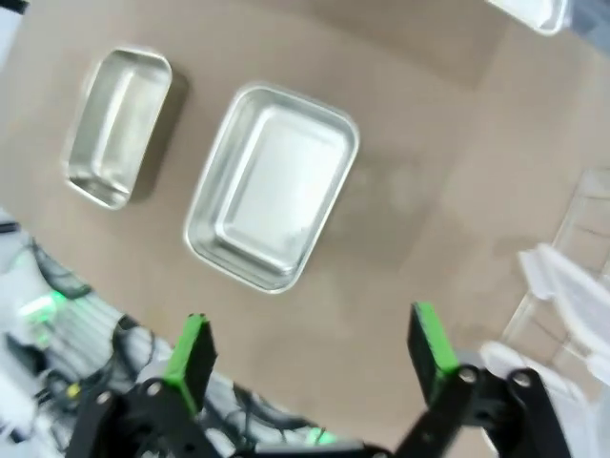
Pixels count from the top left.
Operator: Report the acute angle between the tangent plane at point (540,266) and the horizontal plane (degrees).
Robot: 72
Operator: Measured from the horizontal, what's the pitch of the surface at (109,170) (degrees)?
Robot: 1
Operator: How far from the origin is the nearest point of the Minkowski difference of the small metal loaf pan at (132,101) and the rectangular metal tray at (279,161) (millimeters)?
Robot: 77
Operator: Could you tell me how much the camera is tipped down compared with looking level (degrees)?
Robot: 77
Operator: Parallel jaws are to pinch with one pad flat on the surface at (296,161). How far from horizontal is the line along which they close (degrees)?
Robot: 90
